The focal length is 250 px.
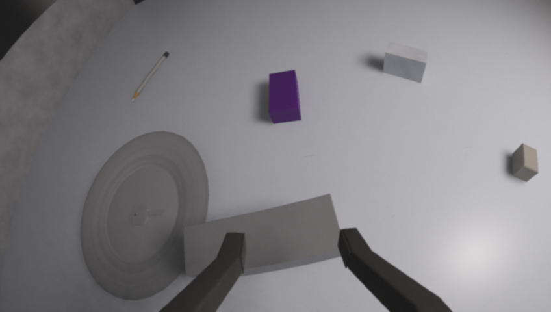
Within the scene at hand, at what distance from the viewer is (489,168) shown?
0.635 ft

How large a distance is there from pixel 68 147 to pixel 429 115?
630 mm

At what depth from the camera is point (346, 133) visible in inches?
10.08

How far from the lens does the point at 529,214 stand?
0.16 meters

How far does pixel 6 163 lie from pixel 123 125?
416mm

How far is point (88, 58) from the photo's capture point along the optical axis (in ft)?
2.01

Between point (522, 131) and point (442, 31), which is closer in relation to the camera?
point (522, 131)

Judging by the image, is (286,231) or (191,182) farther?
(191,182)

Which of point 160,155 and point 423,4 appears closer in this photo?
point 160,155

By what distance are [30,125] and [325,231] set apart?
2.462ft

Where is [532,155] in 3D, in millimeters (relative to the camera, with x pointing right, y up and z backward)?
(272, 0, -159)

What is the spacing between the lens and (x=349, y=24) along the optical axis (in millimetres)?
353

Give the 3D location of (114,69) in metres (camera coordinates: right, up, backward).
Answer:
(-0.395, 0.213, -0.491)

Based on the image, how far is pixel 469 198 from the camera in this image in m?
0.19

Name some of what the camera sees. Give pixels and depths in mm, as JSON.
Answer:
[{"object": "plate", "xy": [154, 185], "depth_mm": 278}, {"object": "block", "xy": [269, 237], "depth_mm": 168}, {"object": "pencil", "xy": [150, 75], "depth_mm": 404}]

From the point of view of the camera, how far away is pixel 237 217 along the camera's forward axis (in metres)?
0.18

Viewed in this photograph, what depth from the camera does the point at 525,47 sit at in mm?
253

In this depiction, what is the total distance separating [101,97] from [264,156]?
1.420 feet
